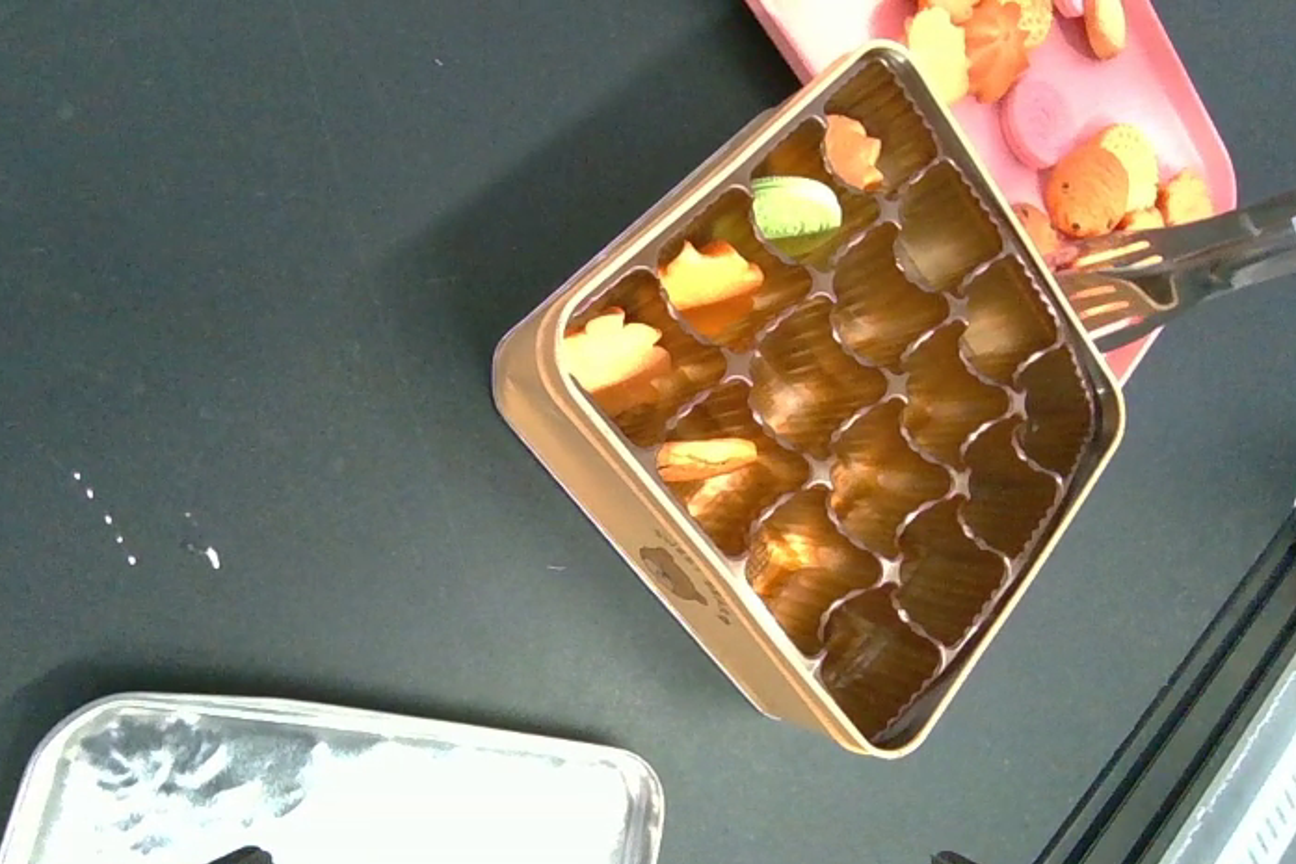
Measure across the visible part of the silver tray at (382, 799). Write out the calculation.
Real size ≈ 18.4 cm
Edge pixels: (19, 792), (661, 792)
Size in the image = 661 − 19 = 642 px
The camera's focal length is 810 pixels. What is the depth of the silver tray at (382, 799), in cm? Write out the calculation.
Depth = focal length × real size / size in the image = 810 × 18.4 / 642 = 23.2 cm
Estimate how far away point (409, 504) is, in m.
0.25
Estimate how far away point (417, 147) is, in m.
0.26
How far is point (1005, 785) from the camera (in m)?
0.35
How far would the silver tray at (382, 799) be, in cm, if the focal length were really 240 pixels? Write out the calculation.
Depth = focal length × real size / size in the image = 240 × 18.4 / 642 = 6.9 cm
